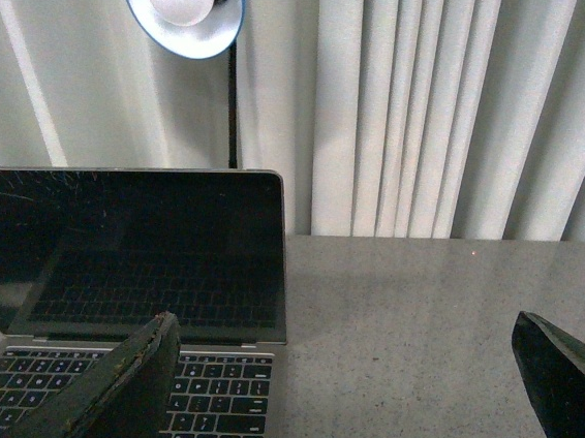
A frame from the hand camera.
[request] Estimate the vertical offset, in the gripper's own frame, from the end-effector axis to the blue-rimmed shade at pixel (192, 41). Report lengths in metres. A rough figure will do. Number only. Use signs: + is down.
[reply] -0.03
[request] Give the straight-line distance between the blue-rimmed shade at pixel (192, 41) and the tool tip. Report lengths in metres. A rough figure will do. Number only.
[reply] 0.38
